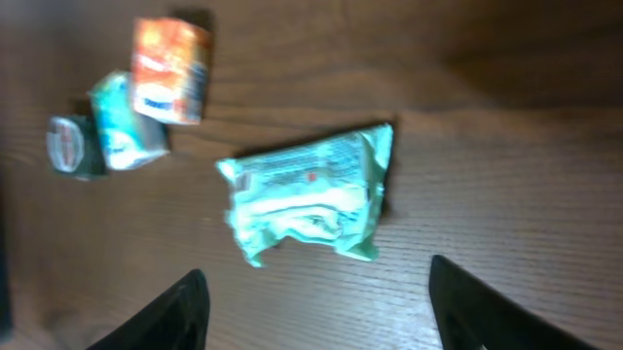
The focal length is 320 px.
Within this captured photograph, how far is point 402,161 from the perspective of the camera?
7.49 inches

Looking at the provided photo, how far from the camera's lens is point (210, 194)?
0.264 metres

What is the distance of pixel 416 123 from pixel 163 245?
0.822 ft

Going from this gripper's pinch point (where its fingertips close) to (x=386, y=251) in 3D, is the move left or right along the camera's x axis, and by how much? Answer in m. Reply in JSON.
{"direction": "right", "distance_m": 0.050}

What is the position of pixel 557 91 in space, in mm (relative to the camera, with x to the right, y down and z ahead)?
(122, -40, 153)

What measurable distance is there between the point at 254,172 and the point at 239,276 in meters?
0.098

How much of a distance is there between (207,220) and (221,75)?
120 millimetres

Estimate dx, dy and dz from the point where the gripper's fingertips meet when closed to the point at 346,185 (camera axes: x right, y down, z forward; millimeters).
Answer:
(21, -28, 81)

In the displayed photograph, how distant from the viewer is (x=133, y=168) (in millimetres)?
308

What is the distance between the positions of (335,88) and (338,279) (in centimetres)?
12.9

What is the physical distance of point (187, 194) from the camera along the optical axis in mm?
277

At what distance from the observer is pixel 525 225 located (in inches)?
6.46

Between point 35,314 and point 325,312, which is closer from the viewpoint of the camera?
point 325,312

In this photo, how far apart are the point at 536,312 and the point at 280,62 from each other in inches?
8.44

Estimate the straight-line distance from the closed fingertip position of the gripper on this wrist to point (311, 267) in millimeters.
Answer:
135

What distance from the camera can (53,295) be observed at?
1.340 feet

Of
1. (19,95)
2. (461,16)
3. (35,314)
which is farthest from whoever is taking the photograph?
(35,314)

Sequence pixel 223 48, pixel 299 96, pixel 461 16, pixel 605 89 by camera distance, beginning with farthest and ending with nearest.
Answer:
pixel 223 48 > pixel 299 96 > pixel 461 16 > pixel 605 89

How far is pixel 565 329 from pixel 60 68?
0.496 metres

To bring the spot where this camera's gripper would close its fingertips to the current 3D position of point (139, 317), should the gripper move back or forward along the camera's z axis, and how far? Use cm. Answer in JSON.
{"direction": "back", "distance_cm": 3.0}

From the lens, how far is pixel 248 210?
208 millimetres

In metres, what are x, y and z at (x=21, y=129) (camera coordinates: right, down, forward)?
(-0.374, -0.057, 0.408)

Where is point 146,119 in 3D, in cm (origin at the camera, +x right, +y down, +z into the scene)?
(-13.6, -4.6, 26.4)

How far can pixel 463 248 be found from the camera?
0.179m

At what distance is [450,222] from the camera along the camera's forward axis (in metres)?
0.181

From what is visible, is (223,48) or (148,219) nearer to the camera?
(223,48)

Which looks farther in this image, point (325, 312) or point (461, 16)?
point (325, 312)
